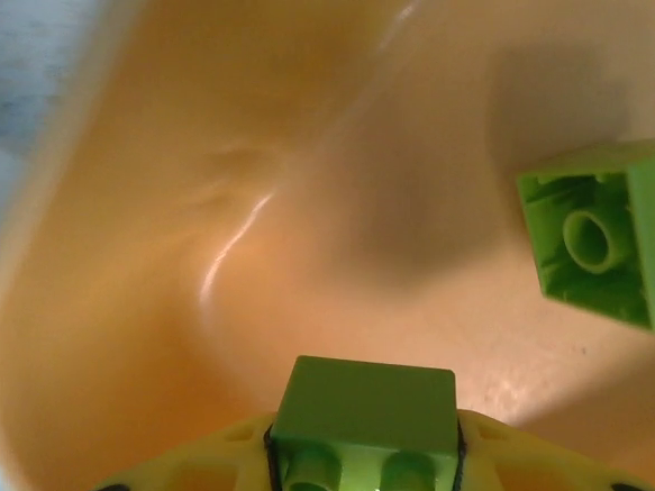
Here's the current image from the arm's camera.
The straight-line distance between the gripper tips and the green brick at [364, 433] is 2.1 cm.
